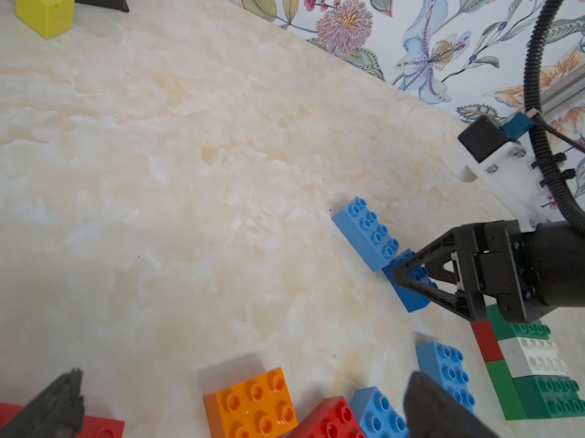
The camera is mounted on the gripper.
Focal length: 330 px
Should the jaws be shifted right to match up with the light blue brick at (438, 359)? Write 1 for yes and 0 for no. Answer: 1
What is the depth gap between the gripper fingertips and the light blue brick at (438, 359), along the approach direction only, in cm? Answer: 12.9 centimeters.
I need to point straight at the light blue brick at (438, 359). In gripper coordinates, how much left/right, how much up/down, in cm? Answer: Right by 16.0 centimeters, down by 14.2 centimeters.
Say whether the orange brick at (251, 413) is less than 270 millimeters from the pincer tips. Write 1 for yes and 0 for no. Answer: 1
